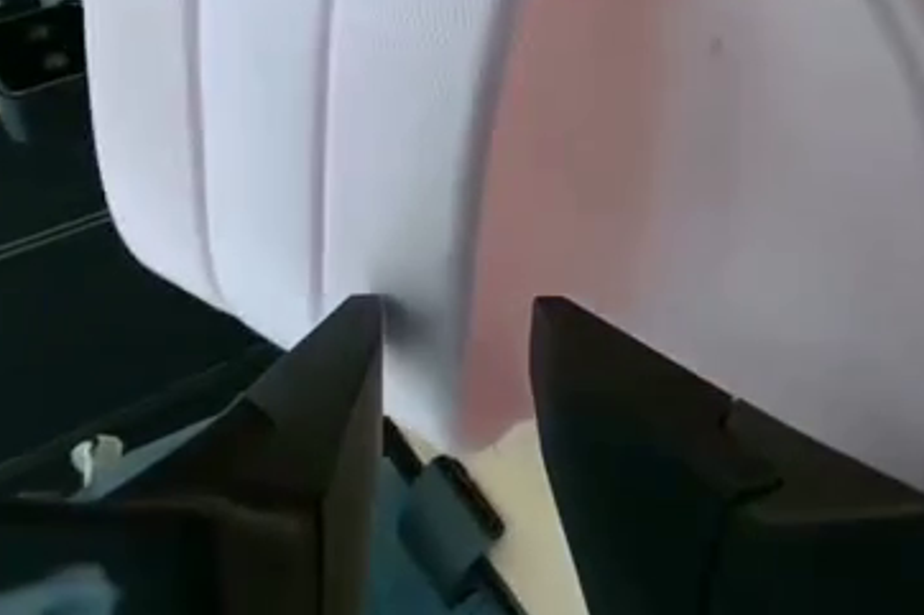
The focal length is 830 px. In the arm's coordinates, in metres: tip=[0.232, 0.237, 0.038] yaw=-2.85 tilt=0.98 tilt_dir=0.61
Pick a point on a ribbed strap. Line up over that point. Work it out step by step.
Ribbed strap: at (432, 335)
Where the gripper would land: (453, 326)
Error right in the picture ≈ 0.001 m
Error up in the picture ≈ 0.002 m
Picture right, in the arm's axes = (cos(yaw), sin(yaw)) = (cos(-2.85), sin(-2.85)) = (-0.958, -0.287)
Picture up, in the arm's axes = (-sin(yaw), cos(yaw)) = (0.287, -0.958)
Move = error right * picture right + error up * picture up = 0.001 * (-0.958, -0.287) + 0.002 * (0.287, -0.958) = (0.000, -0.002) m
New position = tip + move = (0.232, 0.237) + (0.000, -0.002) = (0.232, 0.235) m
Length of the move = sqrt(0.000^2 + (-0.002)^2) = 0.002 m
Already lined up (within 0.02 m)? 0.002 < 0.02, so yes
